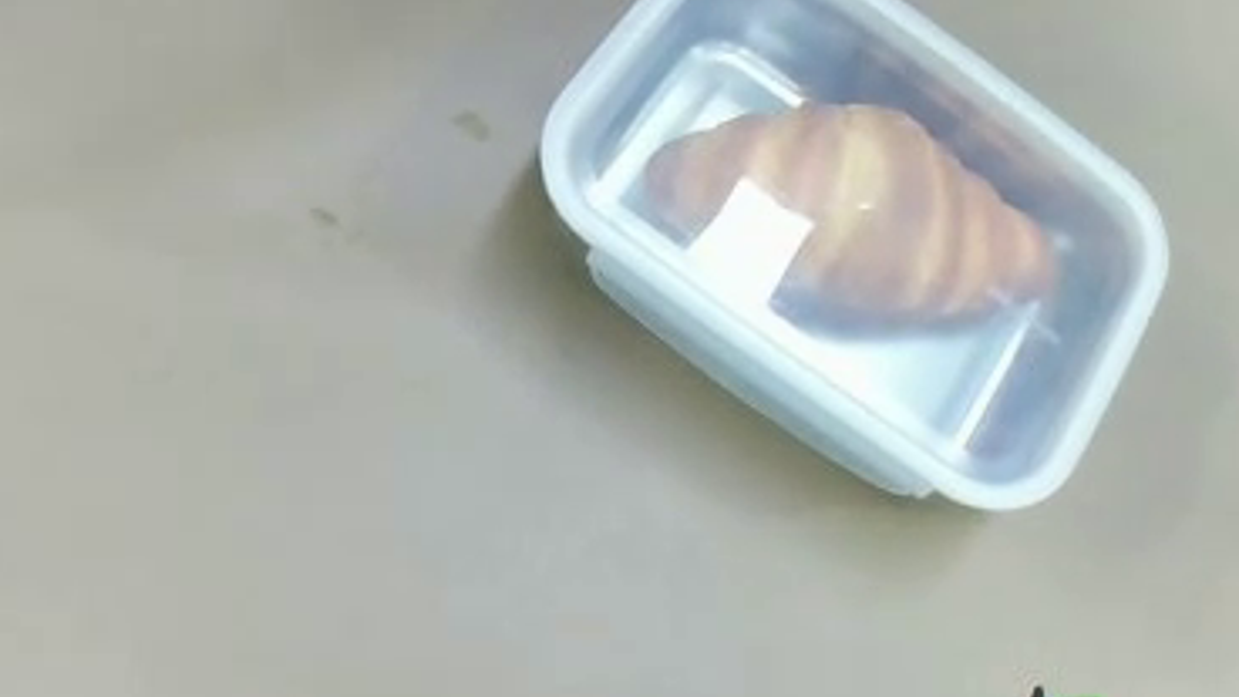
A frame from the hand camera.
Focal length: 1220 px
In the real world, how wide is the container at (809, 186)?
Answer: about 13.6 centimeters
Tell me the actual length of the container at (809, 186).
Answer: about 19.3 centimeters
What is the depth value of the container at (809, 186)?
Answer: about 38.5 centimeters
